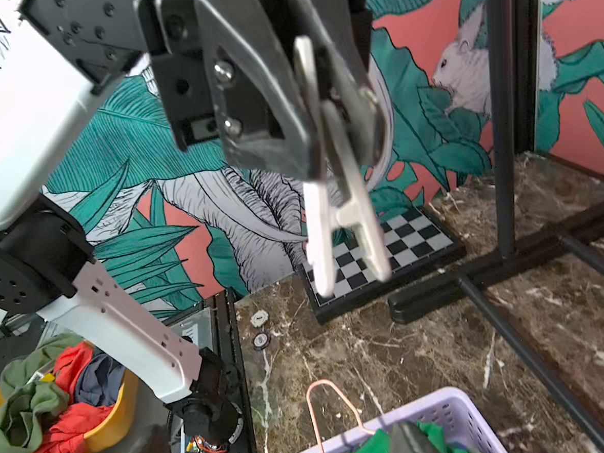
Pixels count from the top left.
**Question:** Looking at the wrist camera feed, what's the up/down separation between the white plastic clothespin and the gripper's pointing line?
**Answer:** Estimate: 4.6 cm up.

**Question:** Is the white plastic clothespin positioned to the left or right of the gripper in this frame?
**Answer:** Easy: right.

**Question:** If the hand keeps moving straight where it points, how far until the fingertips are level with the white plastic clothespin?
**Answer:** 4.0 cm forward.

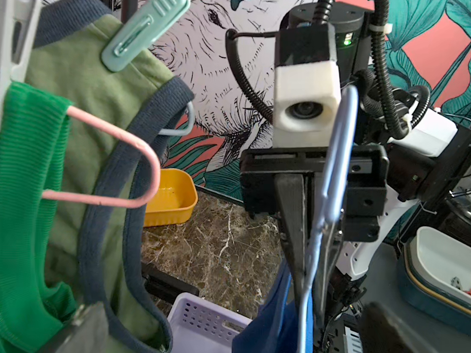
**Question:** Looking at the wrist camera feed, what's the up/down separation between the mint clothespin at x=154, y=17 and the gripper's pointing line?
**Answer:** Estimate: 7.9 cm up.

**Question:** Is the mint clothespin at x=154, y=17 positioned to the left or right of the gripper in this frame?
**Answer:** Easy: left.

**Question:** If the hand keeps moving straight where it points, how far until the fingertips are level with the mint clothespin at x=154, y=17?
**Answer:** 10.3 cm forward.

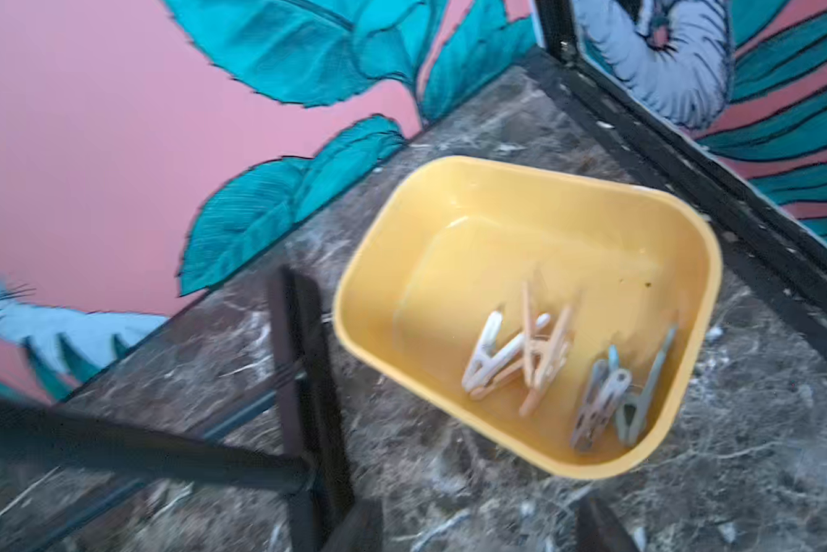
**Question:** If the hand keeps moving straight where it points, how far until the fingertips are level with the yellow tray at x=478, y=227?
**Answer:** 28.5 cm forward.

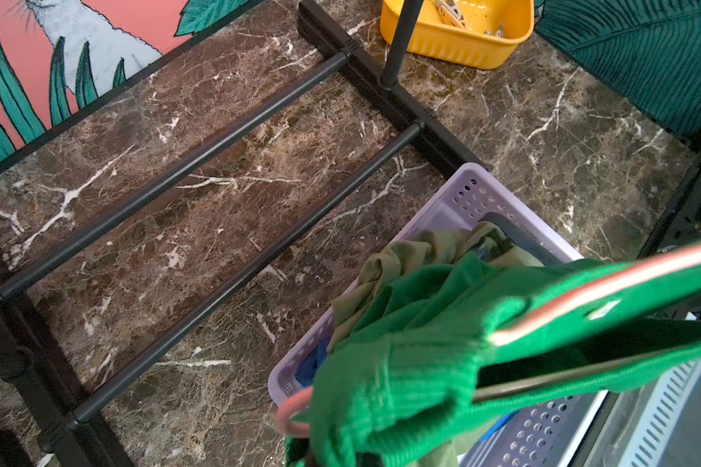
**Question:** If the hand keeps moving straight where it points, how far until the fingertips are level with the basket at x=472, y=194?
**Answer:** 32.7 cm forward.

